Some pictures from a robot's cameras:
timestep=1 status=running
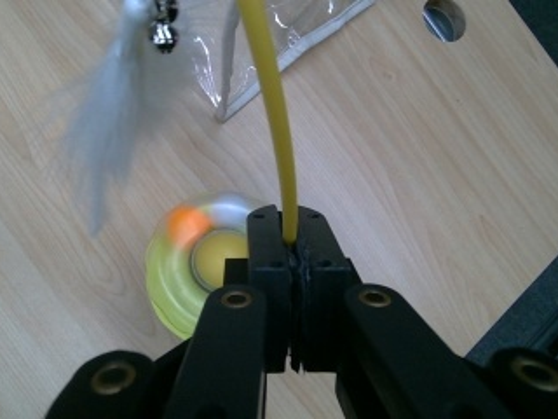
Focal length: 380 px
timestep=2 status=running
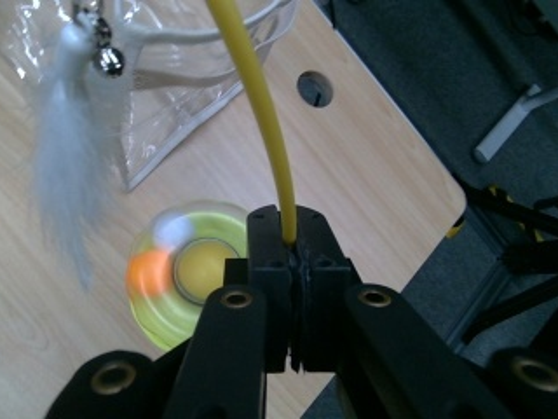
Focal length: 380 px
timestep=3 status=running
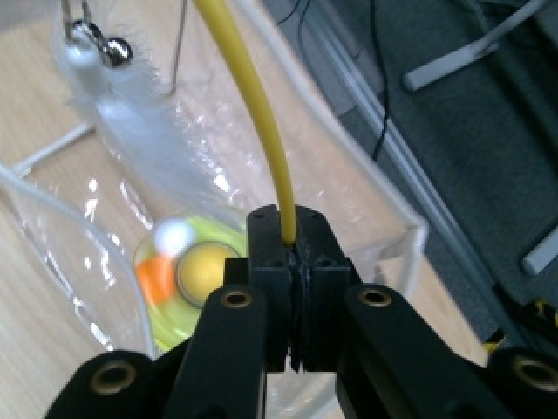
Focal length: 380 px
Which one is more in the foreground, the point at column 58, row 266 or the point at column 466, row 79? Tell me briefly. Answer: The point at column 58, row 266 is closer to the camera.
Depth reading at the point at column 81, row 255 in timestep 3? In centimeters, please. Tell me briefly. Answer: 33.3 cm from the camera.
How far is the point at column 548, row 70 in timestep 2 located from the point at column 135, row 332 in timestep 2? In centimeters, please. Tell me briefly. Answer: Close to 211.6 cm.
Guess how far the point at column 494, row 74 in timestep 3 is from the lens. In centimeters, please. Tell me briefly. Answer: Looks like 159.4 cm.
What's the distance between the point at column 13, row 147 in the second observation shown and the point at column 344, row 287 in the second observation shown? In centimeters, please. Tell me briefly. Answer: My estimate is 36.5 cm.
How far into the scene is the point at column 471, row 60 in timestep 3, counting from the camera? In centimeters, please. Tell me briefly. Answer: 153.1 cm.
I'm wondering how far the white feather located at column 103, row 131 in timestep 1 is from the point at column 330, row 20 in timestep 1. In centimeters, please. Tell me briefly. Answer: Around 22.0 cm.
